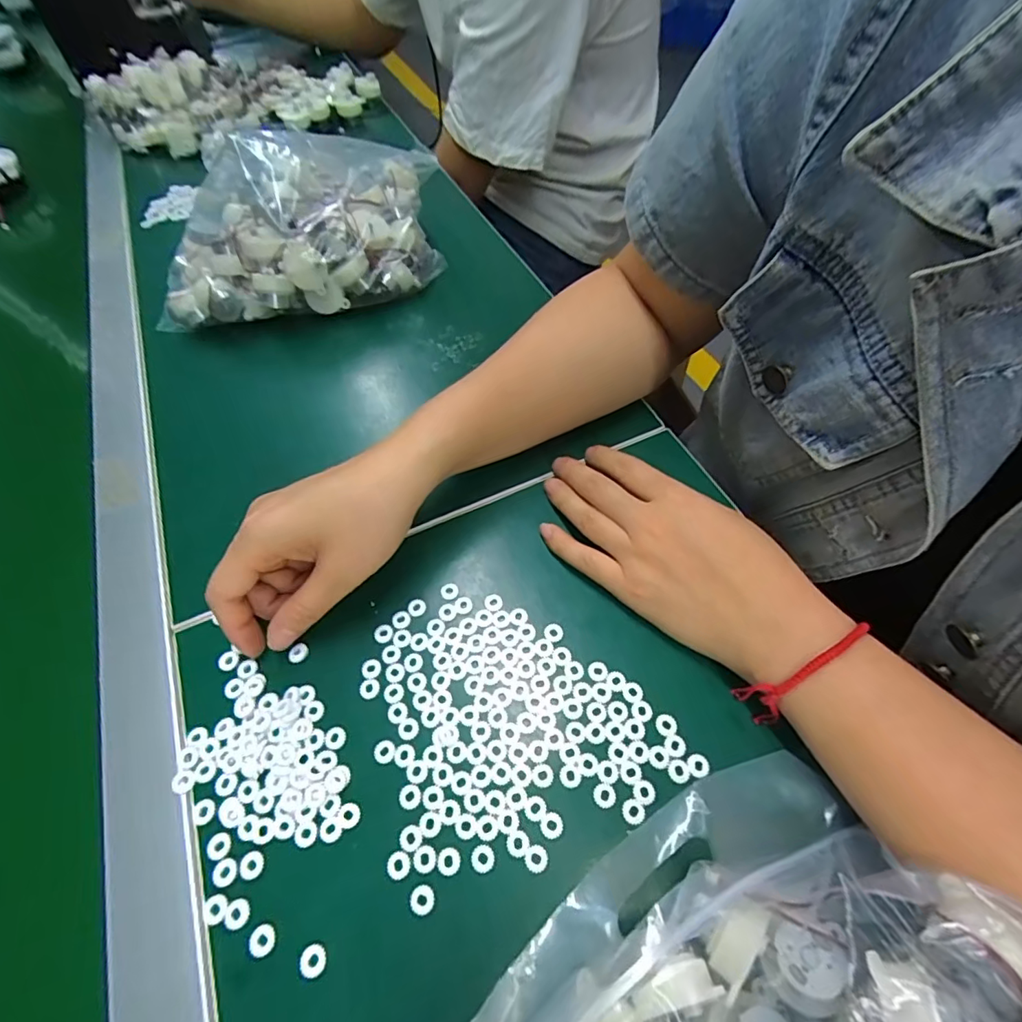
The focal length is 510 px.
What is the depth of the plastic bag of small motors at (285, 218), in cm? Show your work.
Opposite edges: (170, 263), (444, 261)
Real span ≈ 25.2 cm
Apparent span = √((444 − 170)² + (263 − 261)²) = 274 px
Depth = focal length × real span ÷ apparent span = 510 × 25.2 ÷ 274 = 46.9 cm
